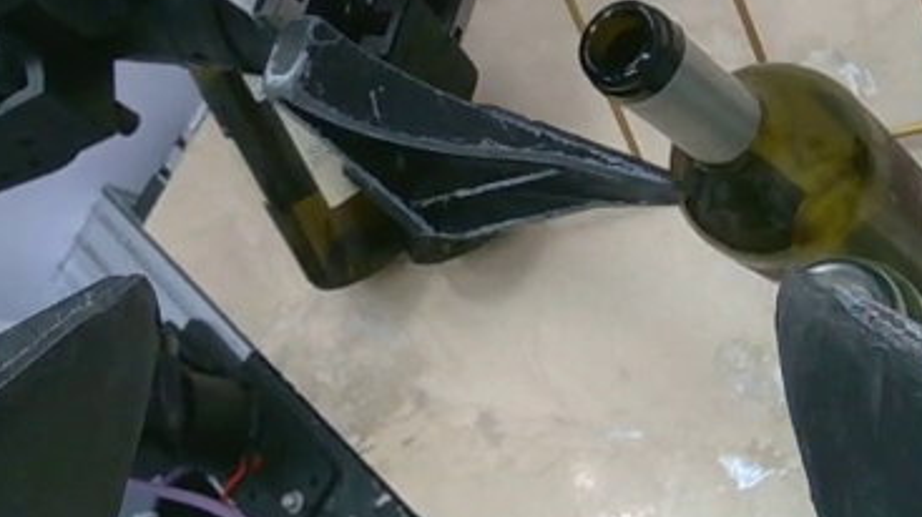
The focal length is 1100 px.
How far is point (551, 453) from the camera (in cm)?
61.9
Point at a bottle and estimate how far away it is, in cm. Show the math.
Position in the image: (807, 189)
Endpoints: (702, 237), (847, 91)
Span in the image = sqrt((847 - 702)**2 + (237 - 91)**2) = 206 px
Actual span ~ 7.2 cm
Distance = focal length * actual span / span in the image = 1100 * 7.2 / 206 = 38.4 cm
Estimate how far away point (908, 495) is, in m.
0.105
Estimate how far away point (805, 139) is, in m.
0.364
